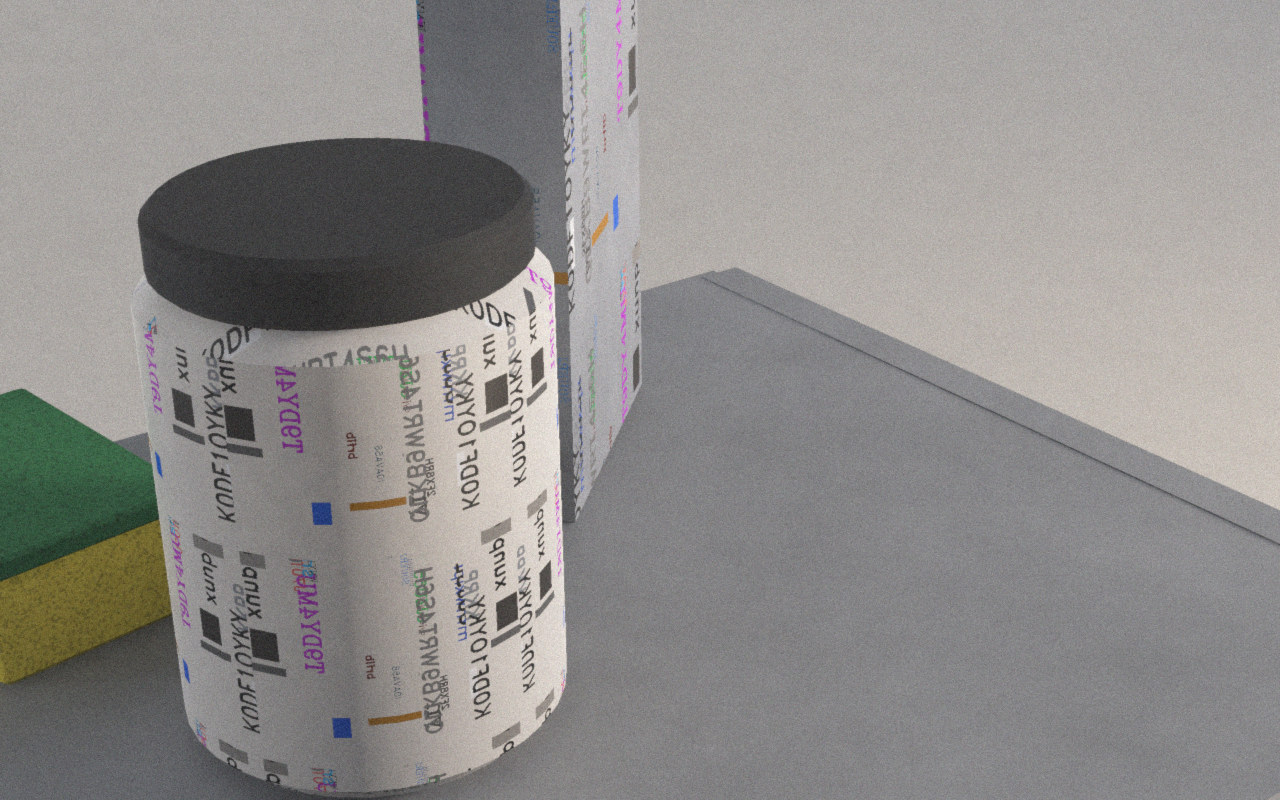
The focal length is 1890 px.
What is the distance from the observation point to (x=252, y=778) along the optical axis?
1.382 ft

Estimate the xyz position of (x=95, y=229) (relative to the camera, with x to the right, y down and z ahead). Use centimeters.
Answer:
(-47.3, -14.8, 164.2)

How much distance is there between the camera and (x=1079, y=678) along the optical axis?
45.4 cm

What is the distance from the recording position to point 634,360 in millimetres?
594

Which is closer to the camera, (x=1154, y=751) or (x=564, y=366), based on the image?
(x=1154, y=751)

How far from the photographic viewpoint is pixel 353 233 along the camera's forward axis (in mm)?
374

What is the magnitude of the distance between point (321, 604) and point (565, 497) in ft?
0.472

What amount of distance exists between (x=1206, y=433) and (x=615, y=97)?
2.694ft

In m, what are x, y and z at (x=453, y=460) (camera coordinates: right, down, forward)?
(-0.038, 0.012, 0.381)

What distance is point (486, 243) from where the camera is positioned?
0.375m

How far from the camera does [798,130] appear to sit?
188.3 centimetres

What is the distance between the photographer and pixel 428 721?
0.403 metres

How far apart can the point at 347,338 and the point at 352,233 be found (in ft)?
0.073

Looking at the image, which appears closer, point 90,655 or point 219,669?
point 219,669

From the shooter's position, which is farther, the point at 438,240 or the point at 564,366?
the point at 564,366

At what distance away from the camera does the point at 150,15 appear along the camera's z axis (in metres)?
2.354

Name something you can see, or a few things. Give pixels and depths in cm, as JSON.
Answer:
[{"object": "jar", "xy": [355, 459], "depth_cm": 37.3}]

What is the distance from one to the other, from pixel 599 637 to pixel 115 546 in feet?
0.397
